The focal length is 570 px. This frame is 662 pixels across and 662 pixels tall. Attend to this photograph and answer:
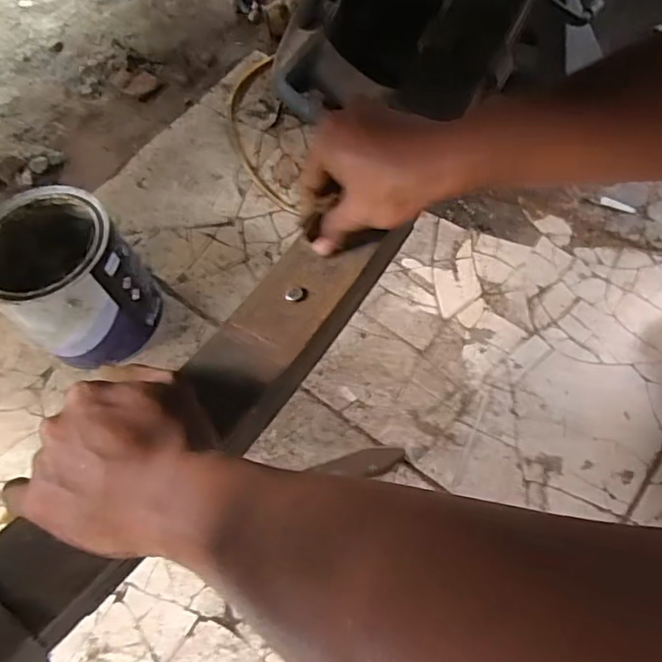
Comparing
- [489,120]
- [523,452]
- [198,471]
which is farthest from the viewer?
[523,452]

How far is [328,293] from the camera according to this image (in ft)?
1.397

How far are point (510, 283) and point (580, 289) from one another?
0.082m

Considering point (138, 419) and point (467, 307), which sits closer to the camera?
point (138, 419)

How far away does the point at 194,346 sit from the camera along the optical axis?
70.3 cm

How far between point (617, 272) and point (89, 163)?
737 millimetres

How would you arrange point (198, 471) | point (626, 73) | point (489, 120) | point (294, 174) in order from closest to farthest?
point (198, 471), point (626, 73), point (489, 120), point (294, 174)

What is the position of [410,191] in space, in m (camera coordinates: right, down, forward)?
(0.049, -0.085, 0.351)

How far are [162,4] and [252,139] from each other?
35.6 centimetres

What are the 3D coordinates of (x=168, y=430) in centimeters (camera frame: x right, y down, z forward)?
(-8.7, 5.4, 31.1)

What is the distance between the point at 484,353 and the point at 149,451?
0.445 metres

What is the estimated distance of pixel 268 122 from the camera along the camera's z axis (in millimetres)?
863

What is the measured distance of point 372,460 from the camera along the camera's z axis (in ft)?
1.930

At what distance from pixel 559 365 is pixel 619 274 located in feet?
0.496

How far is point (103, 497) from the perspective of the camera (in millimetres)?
300

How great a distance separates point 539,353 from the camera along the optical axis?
64.0cm

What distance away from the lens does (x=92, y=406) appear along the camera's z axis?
0.315 meters

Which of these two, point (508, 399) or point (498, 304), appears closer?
point (508, 399)

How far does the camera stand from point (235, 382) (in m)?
0.385

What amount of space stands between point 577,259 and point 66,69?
32.93 inches

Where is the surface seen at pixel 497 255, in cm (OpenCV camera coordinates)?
(21.2, -9.5, 71.9)

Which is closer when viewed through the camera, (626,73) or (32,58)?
(626,73)

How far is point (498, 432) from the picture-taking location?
60.3 cm
